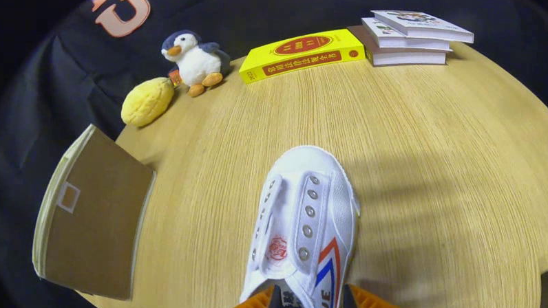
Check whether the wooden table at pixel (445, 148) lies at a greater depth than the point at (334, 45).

No.

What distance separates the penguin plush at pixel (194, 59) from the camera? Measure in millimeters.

498 millimeters.

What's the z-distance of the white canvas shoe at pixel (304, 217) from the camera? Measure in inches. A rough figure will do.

6 inches.

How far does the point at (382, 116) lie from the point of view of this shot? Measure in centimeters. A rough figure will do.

28 centimeters.

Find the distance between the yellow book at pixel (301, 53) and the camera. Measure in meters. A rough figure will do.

0.42 meters.

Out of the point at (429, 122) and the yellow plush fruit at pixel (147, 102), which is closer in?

The point at (429, 122).

